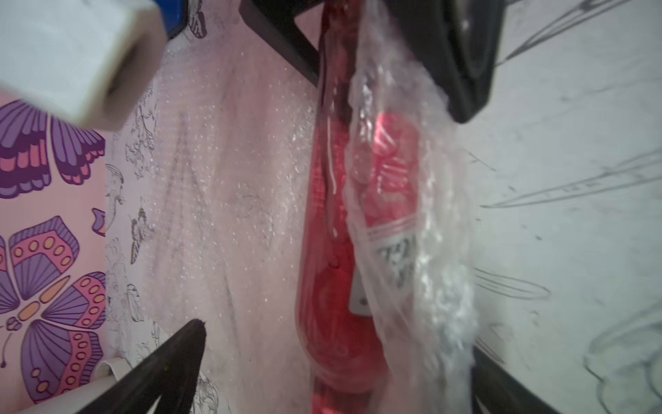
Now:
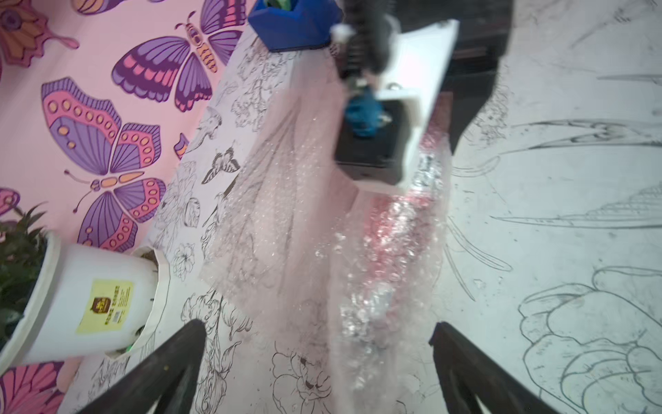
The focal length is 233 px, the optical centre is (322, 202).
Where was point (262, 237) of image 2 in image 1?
[205, 318]
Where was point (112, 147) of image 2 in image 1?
[8, 273]
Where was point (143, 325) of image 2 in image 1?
out of view
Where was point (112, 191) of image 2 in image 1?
[40, 318]
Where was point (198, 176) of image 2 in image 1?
[125, 255]
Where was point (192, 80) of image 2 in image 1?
[73, 141]
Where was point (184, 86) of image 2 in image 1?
[65, 154]
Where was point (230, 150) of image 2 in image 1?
[141, 212]
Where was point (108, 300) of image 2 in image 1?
out of view
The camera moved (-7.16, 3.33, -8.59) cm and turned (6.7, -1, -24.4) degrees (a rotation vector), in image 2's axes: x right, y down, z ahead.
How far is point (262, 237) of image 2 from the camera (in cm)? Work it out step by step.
Same point in image 1: (205, 318)
Lens distortion: small, but non-square pixels can throw off triangulation
Depth by eye ~ 30.8 cm
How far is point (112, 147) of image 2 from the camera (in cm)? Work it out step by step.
Same point in image 1: (8, 273)
Lens distortion: small
With the camera's turn undone = (8, 273) rotated by (-6.7, 1, 24.4) degrees = (10, 165)
Disparity in x = 10 - 112 = -102 px
Pixels from centre = 10 - 322 = -312 px
Depth = (focal length * move right - pixels from centre * move ahead) / disparity = (233 * (-7.16) - (-312) * (-8.59)) / (-102) = (-1668.28 - 2680.08) / (-102) = -4348.36 / (-102) = 42.6 cm
